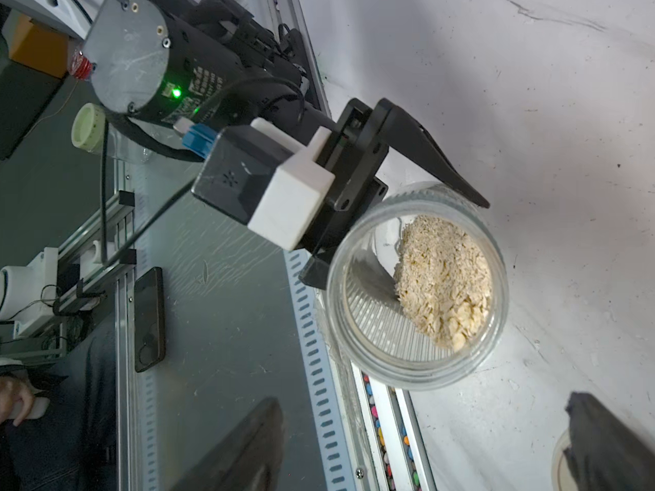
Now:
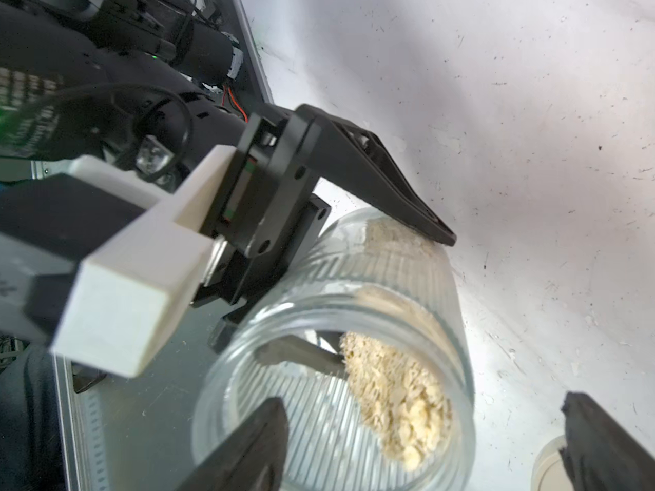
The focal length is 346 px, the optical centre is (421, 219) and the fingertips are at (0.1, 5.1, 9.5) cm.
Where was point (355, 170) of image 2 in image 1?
[418, 145]
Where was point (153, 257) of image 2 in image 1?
[309, 173]
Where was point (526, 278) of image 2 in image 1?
[551, 277]
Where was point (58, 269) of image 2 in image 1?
[263, 172]
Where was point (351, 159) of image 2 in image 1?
[417, 137]
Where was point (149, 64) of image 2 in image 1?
[264, 74]
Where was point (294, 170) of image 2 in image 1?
[373, 145]
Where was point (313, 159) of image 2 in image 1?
[390, 135]
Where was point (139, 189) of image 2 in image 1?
[289, 141]
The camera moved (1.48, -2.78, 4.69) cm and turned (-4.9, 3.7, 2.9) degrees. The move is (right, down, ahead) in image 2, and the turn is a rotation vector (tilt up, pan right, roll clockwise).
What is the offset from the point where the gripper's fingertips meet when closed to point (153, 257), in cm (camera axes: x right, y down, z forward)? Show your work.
In image 1: (309, 173)
Lens distortion: small
Corrected for the turn = (309, 173) rotated by (4.9, -3.7, -2.9) degrees = (279, 148)
Parallax in x = 279 − 153 = 126 px
Pixels from centre = 279 − 421 = -142 px
Depth = (focal length × move right − pixels from centre × move ahead) ÷ parallax = (346 × 1.48 − (-142) × 4.69) ÷ 126 = (512.08 − (-665.98)) ÷ 126 = 1178.06 ÷ 126 = 9.3 cm
Right of the camera = (x − centre x) × depth ÷ focal length = (153 − 421) × 9.3 ÷ 346 = -7.2 cm
Down from the camera = (y − centre y) × depth ÷ focal length = (257 − 219) × 9.3 ÷ 346 = 1.0 cm
From the fingertips = (right, down, depth) − fingertips = (-7.2, 1.0, 9.3) − (0.1, 5.1, 9.5) = (-7.3, -4.1, -0.2) cm
Between the fingers? no
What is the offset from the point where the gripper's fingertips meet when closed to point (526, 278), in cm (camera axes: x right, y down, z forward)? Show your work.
In image 1: (551, 277)
Lens distortion: small
Corrected for the turn = (551, 277) rotated by (4.9, -3.7, -2.9) degrees = (527, 240)
Parallax in y = 240 − 278 = -38 px
Pixels from centre = 240 − 219 = 21 px
Depth = (focal length × move down − pixels from centre × move ahead) ÷ parallax = (346 × (-2.78) − 21 × 4.69) ÷ (-38) = (-961.88 − 98.49) ÷ (-38) = -1060.37 ÷ (-38) = 27.9 cm
Right of the camera ≈ 8.5 cm
Down from the camera ≈ 4.4 cm
From the fingertips = (right, down, depth) − fingertips = (8.5, 4.4, 27.9) − (0.1, 5.1, 9.5) = (8.4, -0.7, 18.4) cm
Between the fingers? no
